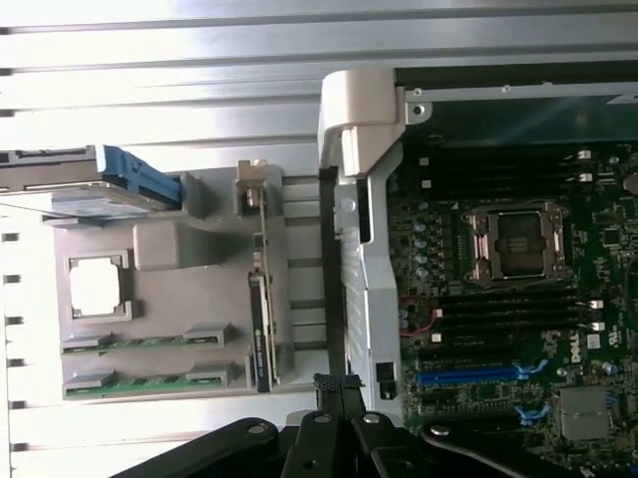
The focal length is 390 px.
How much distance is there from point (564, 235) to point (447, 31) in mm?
230

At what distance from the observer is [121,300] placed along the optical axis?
35.4 cm

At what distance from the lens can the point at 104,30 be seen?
38.1 centimetres

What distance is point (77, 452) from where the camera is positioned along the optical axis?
0.369 metres

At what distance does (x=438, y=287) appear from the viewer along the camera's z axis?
0.361 m

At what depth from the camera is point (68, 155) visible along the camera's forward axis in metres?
0.221

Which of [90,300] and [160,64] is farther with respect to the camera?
[160,64]

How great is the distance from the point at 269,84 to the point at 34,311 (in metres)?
0.315

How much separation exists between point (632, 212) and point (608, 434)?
208 mm

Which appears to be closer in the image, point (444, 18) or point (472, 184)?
point (472, 184)

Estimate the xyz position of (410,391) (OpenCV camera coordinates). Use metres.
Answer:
(0.084, 0.135, 0.357)

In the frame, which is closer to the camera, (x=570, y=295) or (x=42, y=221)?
(x=42, y=221)

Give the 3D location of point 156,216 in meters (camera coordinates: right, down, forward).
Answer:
(-0.138, -0.023, 0.334)

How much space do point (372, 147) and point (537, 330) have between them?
26.4 centimetres

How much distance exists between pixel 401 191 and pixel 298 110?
0.421ft

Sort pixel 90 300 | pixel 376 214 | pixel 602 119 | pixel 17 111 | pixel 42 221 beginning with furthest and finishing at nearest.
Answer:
1. pixel 17 111
2. pixel 90 300
3. pixel 42 221
4. pixel 602 119
5. pixel 376 214

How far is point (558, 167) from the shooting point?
0.362 m

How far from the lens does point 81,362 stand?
1.194 feet

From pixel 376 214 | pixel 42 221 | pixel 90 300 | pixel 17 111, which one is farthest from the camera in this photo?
pixel 17 111

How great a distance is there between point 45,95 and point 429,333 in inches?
16.99

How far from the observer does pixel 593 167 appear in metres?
0.368

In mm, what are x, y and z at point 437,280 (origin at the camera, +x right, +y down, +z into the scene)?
(109, 34, 361)

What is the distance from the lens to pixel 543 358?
1.187ft
